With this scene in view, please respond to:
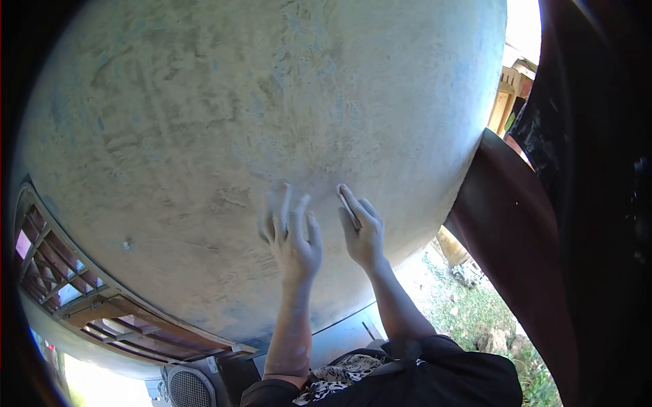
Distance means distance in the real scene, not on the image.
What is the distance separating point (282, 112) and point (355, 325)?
147.9cm

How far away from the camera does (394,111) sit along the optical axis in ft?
1.113

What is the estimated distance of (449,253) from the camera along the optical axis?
229.3cm

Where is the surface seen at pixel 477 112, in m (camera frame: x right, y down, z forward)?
(0.440, -0.292, 0.459)

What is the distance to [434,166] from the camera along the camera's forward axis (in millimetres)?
531

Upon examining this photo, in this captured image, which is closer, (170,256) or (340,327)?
(170,256)

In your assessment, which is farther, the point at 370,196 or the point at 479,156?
the point at 479,156

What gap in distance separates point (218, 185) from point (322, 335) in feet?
4.477

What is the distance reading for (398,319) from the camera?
355 mm

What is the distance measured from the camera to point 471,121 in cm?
47.4

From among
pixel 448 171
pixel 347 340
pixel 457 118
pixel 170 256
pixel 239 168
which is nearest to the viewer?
pixel 239 168

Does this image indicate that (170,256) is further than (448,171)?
No

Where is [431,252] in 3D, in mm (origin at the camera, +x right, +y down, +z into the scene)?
(1323, 562, 2476)

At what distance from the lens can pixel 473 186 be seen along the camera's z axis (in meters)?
0.725

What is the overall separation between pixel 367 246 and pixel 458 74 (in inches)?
17.50

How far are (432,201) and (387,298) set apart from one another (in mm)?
460

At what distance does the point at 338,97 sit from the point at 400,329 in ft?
1.407

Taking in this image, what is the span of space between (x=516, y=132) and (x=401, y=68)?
1.750 ft

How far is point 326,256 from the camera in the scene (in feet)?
1.878

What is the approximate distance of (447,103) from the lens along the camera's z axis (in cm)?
38.3

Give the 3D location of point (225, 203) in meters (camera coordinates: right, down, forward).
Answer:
(-0.164, -0.010, 0.297)

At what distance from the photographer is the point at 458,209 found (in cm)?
82.9

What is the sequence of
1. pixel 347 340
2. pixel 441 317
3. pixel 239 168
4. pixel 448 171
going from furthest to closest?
pixel 441 317
pixel 347 340
pixel 448 171
pixel 239 168
